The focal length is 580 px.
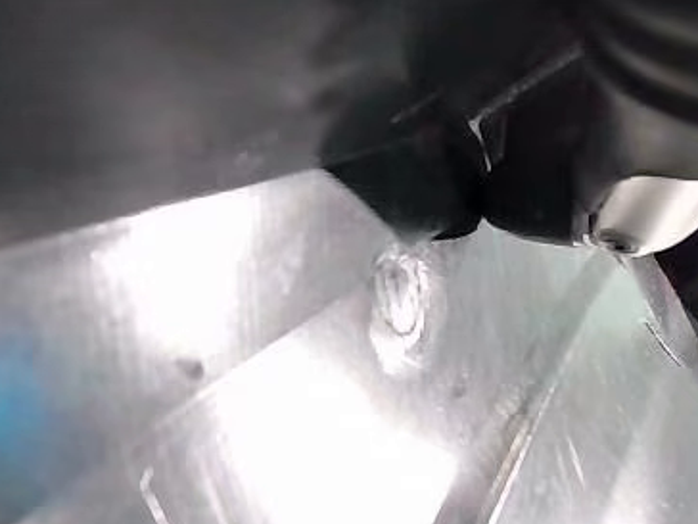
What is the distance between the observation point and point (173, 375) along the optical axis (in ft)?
0.241

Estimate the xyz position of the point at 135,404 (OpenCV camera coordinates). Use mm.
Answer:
(-29, 19, 77)

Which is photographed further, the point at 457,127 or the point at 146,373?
the point at 457,127

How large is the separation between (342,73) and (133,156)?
0.109 ft

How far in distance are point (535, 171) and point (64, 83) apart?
5.8 cm

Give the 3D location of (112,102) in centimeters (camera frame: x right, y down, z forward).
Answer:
(-3.0, -2.0, 7.0)

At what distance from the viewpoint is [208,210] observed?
85 mm

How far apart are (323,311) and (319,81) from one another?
0.113ft

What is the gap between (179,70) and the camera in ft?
0.205

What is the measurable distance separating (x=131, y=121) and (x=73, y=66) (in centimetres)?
1.7

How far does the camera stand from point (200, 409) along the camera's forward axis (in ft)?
0.241

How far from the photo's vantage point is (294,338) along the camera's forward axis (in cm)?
8.1

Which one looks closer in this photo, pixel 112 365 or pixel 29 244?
pixel 29 244

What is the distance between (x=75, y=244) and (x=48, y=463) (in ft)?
0.099

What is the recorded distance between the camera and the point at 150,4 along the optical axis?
4.9 centimetres

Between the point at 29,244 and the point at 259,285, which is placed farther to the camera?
the point at 259,285

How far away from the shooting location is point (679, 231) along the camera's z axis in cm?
7.7

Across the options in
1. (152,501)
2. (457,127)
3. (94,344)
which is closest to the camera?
(152,501)

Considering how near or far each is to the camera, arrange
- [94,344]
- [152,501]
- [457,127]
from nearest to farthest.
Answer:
[152,501] → [94,344] → [457,127]

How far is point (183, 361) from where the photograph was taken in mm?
71

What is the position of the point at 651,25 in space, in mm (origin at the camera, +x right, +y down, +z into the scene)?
(29, -23, 58)

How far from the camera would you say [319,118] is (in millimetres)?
101

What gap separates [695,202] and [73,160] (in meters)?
0.078
